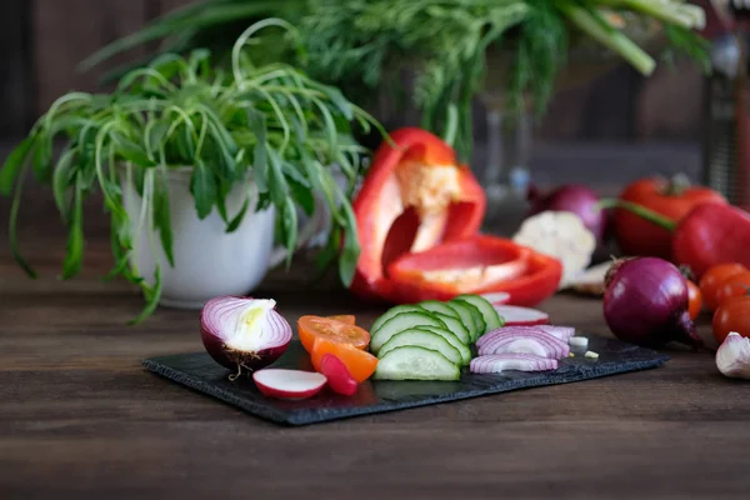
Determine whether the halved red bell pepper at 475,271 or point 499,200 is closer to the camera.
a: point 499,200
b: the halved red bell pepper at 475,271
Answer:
b
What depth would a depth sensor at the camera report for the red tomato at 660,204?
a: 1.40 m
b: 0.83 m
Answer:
a
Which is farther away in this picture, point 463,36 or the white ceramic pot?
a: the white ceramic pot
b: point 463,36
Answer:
b
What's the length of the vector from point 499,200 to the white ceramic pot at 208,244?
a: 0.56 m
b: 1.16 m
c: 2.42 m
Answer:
a
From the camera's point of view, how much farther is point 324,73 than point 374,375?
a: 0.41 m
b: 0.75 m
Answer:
a
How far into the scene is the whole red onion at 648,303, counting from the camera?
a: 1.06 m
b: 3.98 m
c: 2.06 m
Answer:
a
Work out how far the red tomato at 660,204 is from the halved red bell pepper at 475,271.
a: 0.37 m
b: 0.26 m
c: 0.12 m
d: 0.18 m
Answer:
b
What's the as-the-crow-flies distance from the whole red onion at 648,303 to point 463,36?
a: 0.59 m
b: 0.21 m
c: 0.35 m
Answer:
c
